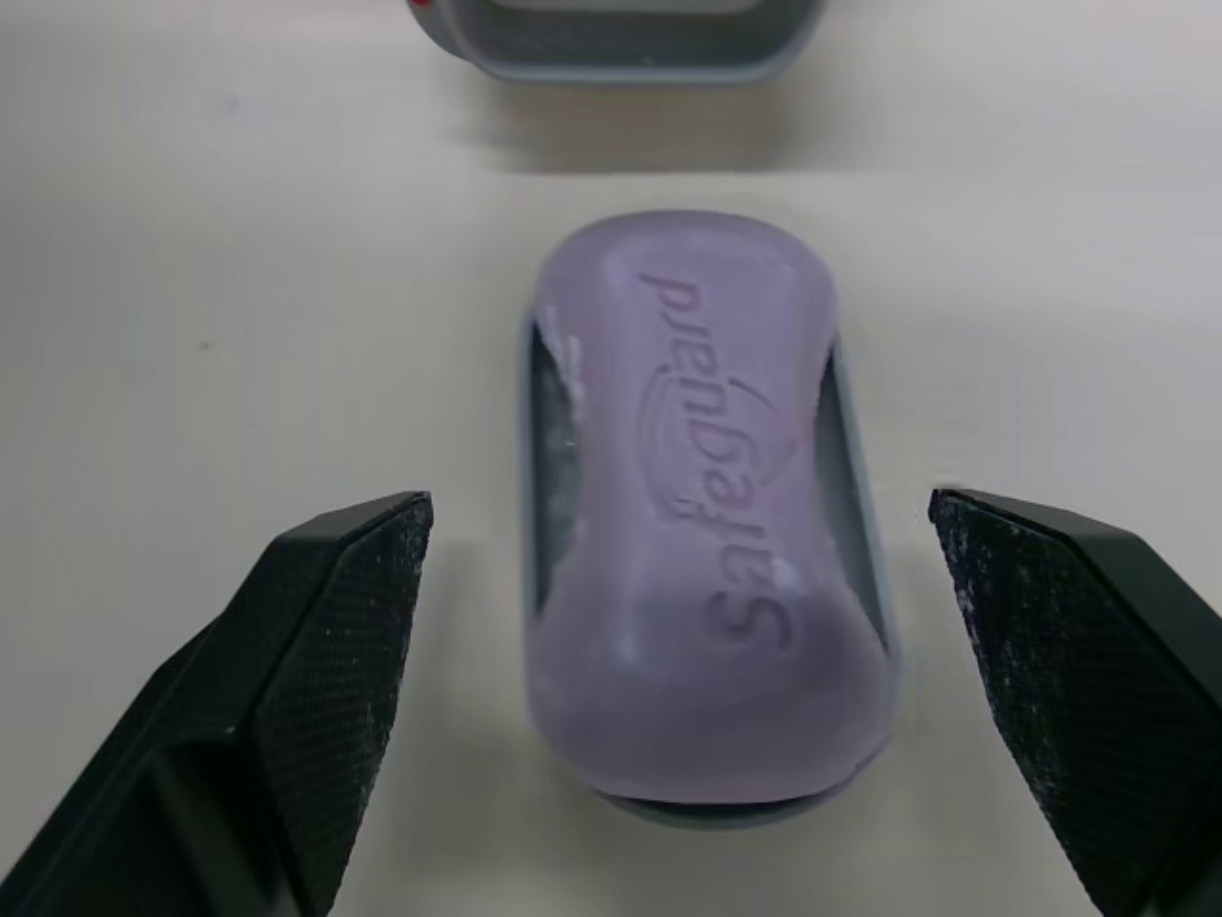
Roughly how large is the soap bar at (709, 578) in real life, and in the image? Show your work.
Real span ≈ 9.0 cm
Endpoints: (700, 212), (716, 823)
Span in pixels = √((716 − 700)² + (823 − 212)²) = 611 px
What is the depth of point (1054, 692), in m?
0.075
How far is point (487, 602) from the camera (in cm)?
11.9
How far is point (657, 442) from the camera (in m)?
0.099
